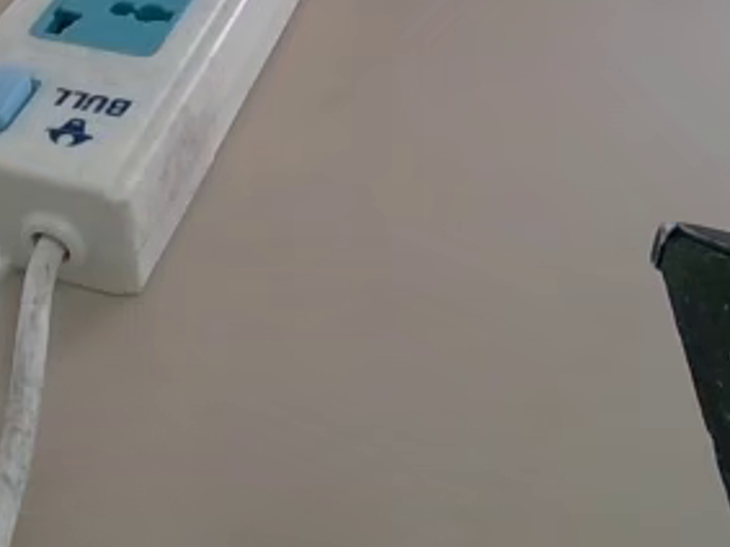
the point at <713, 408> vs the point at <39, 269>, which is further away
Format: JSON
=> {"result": "point at <39, 269>"}
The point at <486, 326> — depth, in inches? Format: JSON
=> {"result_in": 8.9}
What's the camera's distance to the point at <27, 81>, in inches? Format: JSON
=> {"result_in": 8.4}
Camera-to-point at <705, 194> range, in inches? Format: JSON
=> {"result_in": 10.1}
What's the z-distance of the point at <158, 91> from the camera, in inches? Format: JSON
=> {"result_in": 8.5}
